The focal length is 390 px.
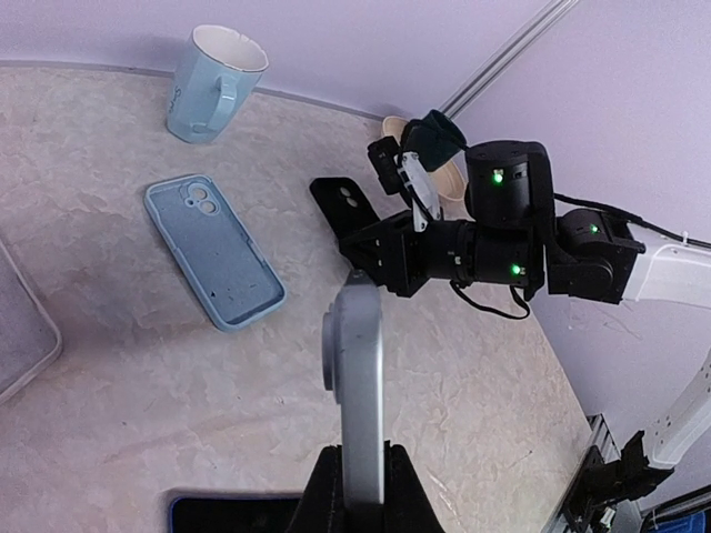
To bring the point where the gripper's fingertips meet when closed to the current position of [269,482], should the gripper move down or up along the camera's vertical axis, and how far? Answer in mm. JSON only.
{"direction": "down", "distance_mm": 106}

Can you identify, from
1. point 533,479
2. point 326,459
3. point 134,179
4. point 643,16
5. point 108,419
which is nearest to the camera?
point 326,459

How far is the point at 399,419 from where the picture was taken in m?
0.359

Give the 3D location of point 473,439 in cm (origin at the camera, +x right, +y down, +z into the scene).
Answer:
(13.3, 19.6, 40.5)

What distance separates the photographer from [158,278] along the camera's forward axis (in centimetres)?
28.6

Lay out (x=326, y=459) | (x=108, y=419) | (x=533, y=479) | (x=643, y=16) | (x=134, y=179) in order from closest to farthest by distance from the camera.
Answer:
(x=326, y=459)
(x=108, y=419)
(x=134, y=179)
(x=533, y=479)
(x=643, y=16)

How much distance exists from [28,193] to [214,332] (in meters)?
0.201

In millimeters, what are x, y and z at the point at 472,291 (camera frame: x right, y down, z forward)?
(175, 37, 576)

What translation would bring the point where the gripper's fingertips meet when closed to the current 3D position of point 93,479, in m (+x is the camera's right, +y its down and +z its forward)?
(-0.164, 0.081, 0.086)

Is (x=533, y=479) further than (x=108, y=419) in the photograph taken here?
Yes

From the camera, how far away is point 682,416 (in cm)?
36.3

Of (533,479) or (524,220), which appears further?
(533,479)

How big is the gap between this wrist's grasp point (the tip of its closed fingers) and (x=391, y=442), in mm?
270

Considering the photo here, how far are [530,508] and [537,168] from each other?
0.407 metres

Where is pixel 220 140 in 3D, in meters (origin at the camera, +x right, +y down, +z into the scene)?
(-0.155, -0.144, 0.413)

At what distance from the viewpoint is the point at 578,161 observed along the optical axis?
66.3 centimetres

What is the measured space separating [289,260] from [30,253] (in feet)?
0.788

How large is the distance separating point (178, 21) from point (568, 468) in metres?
0.832

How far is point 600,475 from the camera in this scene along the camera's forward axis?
1.523 feet

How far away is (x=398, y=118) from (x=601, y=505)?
0.754 m

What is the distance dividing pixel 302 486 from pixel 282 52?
550mm

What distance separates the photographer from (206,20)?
405mm

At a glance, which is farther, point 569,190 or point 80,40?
point 569,190

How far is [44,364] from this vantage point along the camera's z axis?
0.193 meters

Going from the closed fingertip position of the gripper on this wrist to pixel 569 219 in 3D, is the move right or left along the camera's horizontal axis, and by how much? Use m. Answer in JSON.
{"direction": "right", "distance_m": 0.173}

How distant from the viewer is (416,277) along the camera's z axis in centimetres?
35.8

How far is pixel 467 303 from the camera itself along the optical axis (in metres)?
0.545
